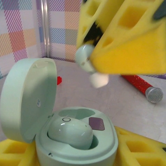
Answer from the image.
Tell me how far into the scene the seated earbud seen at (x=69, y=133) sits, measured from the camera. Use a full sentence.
The seated earbud seen at (x=69, y=133) appears at a camera distance of 5.7 centimetres.

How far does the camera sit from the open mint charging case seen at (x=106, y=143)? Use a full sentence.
The open mint charging case seen at (x=106, y=143) is at a depth of 5.9 centimetres.

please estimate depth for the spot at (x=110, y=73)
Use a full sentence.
In camera coordinates, the spot at (x=110, y=73) has a depth of 7.8 centimetres.

